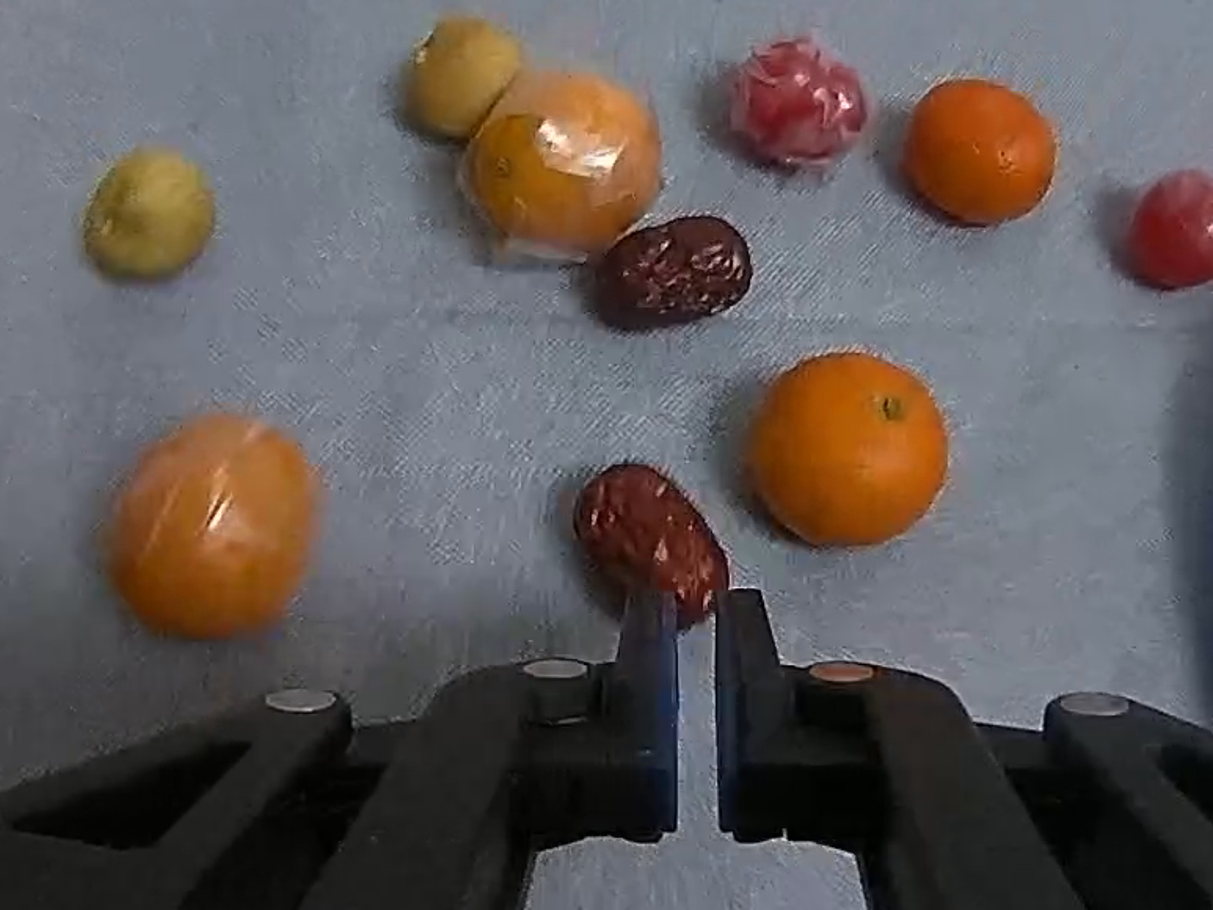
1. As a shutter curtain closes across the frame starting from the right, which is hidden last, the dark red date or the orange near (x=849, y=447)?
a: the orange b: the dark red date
b
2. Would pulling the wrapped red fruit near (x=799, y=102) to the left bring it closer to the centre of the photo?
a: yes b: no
a
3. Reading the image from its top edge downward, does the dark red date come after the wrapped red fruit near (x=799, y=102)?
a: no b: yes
b
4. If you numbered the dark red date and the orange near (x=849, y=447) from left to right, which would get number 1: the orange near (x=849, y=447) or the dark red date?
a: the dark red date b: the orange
a
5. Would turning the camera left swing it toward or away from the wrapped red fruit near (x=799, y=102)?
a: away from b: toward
a
